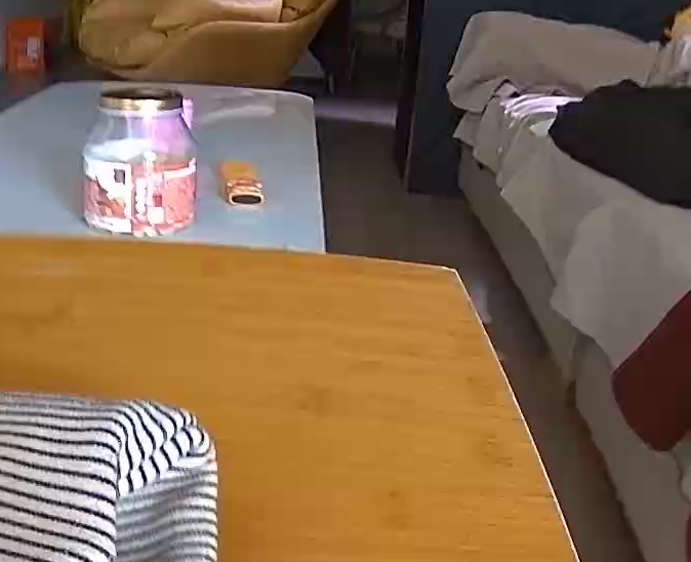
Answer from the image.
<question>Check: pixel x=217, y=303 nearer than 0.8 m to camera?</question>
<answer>Yes.</answer>
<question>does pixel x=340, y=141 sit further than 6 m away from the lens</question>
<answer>No.</answer>
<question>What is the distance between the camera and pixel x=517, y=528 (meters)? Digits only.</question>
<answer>0.24</answer>
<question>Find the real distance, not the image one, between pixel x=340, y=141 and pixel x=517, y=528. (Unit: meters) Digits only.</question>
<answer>2.96</answer>
